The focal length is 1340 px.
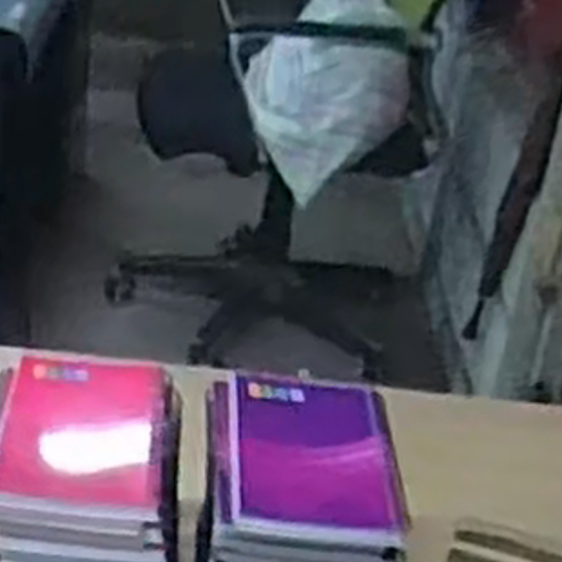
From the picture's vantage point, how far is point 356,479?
690 mm

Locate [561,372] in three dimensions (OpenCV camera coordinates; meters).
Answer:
(0.470, 0.156, 2.308)

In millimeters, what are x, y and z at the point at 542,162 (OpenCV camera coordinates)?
(471, -212, 2511)

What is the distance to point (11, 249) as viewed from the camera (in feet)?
9.285

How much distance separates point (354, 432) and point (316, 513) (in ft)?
0.274

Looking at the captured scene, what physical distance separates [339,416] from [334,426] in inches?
0.58

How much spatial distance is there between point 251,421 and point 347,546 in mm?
100

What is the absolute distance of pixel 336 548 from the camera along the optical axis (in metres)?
0.671

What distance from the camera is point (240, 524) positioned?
66.0 centimetres

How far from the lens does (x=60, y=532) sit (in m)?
0.654

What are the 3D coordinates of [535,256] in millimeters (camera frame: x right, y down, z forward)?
(459, -42, 2495)

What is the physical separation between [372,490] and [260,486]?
58mm

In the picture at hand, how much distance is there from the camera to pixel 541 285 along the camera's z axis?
2.432 meters

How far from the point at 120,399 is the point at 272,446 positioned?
0.304 ft

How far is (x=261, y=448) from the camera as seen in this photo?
2.336 ft

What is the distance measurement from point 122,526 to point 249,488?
68 millimetres

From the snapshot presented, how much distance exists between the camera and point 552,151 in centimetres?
246.3

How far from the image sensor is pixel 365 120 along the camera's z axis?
2.900m
